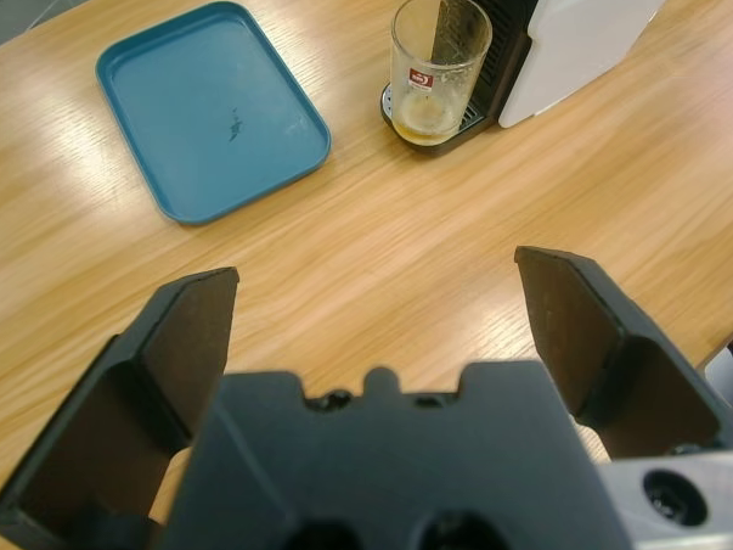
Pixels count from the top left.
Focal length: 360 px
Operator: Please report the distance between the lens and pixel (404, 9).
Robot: approximately 0.274 m
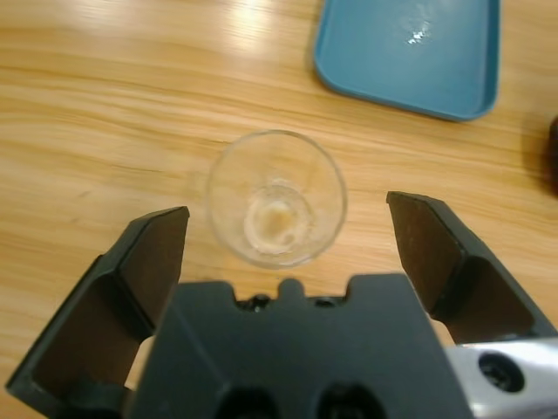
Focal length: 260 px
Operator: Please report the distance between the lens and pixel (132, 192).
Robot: approximately 0.211 m
